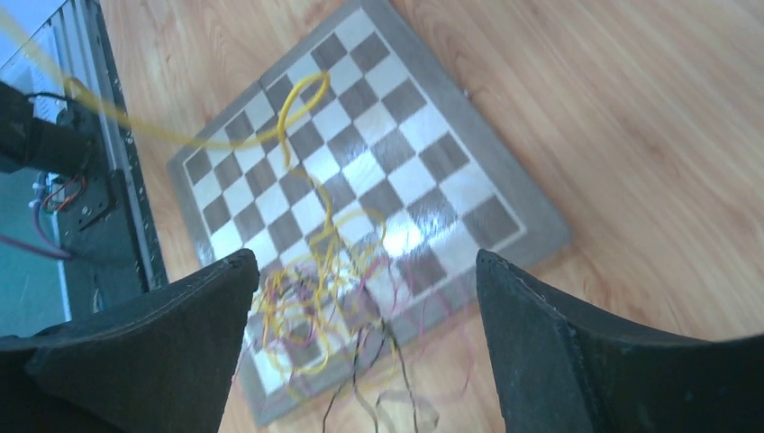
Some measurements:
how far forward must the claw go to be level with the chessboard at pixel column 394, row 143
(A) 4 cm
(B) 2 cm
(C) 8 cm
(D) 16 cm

D

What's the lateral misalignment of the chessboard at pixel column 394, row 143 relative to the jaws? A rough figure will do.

2 cm to the right

